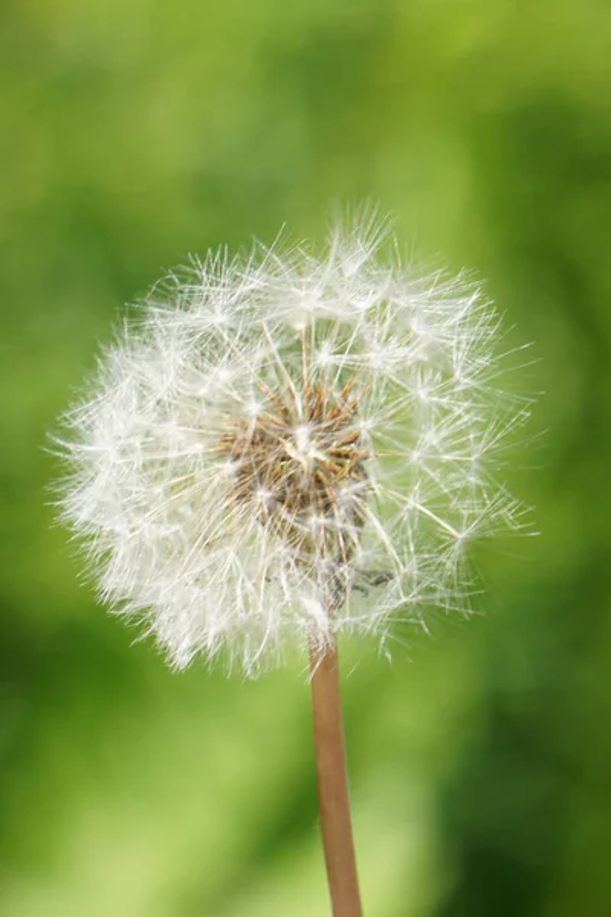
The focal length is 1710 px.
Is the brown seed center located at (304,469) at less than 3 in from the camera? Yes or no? no
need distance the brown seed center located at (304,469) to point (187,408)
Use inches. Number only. 0.8
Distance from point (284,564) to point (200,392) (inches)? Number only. 0.8
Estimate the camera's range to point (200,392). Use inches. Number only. 6.3
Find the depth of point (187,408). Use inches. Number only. 6.3
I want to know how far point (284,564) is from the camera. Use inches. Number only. 5.9
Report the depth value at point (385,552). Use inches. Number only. 6.1
